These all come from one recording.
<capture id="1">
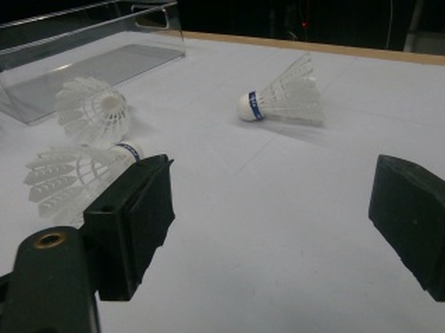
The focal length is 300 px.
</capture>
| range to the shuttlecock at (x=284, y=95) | 25.7 cm. |
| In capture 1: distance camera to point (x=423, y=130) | 24.1 cm. |
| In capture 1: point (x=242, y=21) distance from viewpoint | 154.8 cm. |
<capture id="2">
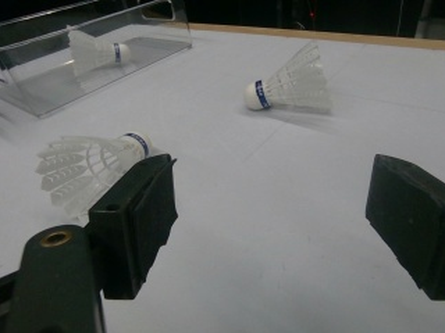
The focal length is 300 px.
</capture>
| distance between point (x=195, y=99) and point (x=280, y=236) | 20.4 cm. |
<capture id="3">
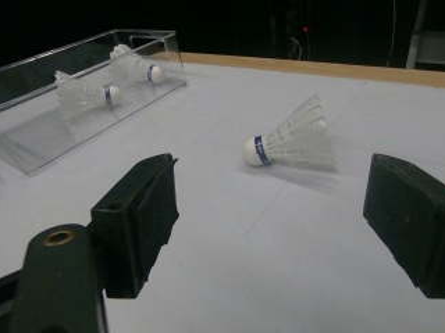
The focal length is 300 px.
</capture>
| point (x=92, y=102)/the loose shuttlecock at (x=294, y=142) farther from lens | Point (x=92, y=102). |
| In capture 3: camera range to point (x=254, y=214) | 22.7 cm. |
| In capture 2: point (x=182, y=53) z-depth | 46.0 cm. |
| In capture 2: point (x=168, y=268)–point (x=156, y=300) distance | 1.8 cm. |
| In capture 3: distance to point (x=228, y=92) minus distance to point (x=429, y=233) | 34.8 cm. |
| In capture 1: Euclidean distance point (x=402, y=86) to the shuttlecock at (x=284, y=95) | 15.0 cm. |
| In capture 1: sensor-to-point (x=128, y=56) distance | 40.7 cm. |
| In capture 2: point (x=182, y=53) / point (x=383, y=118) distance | 31.8 cm. |
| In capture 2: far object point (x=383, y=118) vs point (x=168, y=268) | Point (x=383, y=118). |
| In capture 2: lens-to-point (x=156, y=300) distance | 15.4 cm. |
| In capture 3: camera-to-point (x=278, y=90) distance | 39.1 cm. |
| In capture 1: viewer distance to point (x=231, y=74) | 39.5 cm. |
